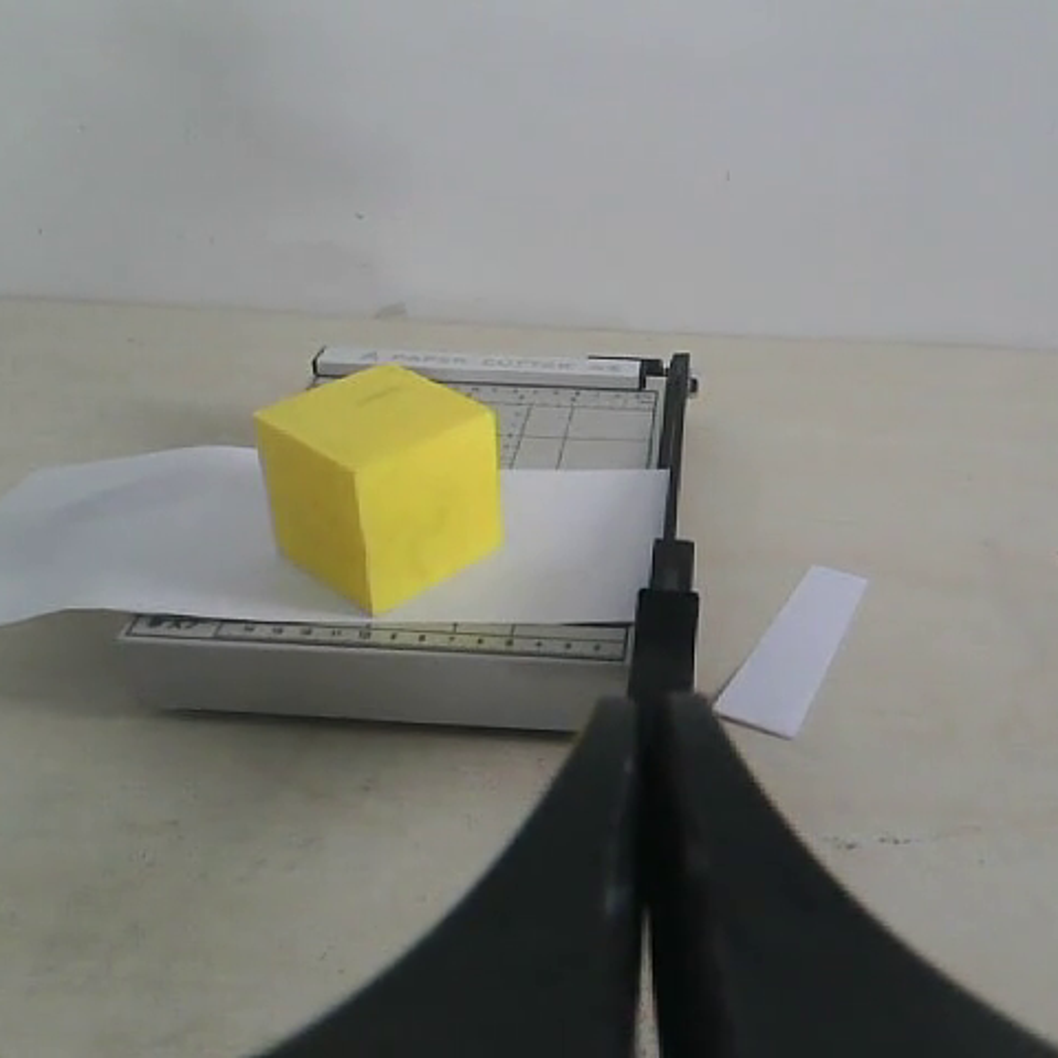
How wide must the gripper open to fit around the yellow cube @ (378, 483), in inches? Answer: ~3.4 in
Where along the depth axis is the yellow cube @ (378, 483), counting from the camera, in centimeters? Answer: ~36.1 cm
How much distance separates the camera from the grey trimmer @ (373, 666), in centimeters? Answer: ~37.3 cm
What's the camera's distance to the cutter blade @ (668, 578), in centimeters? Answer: ~35.7 cm
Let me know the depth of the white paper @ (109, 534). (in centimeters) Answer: ~42.1 cm
